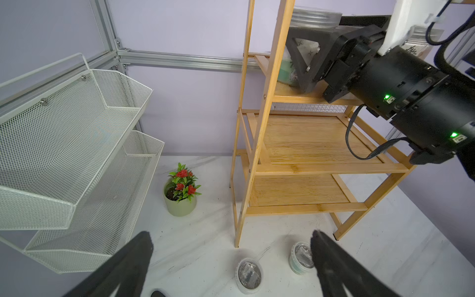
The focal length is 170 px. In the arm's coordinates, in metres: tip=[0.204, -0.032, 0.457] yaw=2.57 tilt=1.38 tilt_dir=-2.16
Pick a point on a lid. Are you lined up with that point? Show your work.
Lid: at (307, 16)
Going straight down, the gripper lands: below the image
Error right in the image ~ 0.080 m
Error up in the image ~ 0.200 m
Image right, in the arm's axes = (cos(yaw), sin(yaw)) = (cos(2.57), sin(2.57)) = (-0.841, 0.541)
Image up, in the arm's axes = (-sin(yaw), cos(yaw)) = (-0.541, -0.841)
Move = error right * image right + error up * image up = 0.080 * (-0.841, 0.541) + 0.200 * (-0.541, -0.841) = (-0.175, -0.125) m
Goal = tip + move = (0.204, -0.032) + (-0.175, -0.125) = (0.029, -0.157) m
Length of the move = sqrt((-0.175)**2 + (-0.125)**2) = 0.215 m
Lined up (within 0.02 m)? 0.215 >= 0.02, so no
